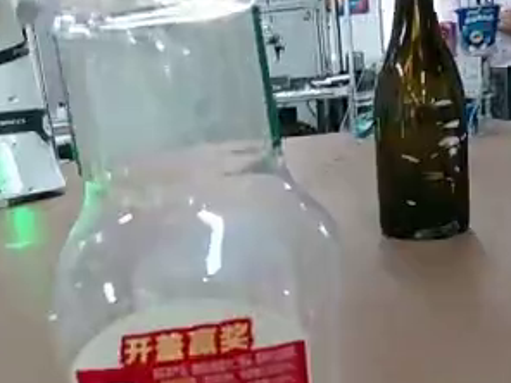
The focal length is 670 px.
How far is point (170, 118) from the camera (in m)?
0.119
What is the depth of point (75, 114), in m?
0.127
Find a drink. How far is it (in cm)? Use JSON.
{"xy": [418, 95], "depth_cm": 59.5}
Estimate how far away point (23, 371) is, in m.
0.414
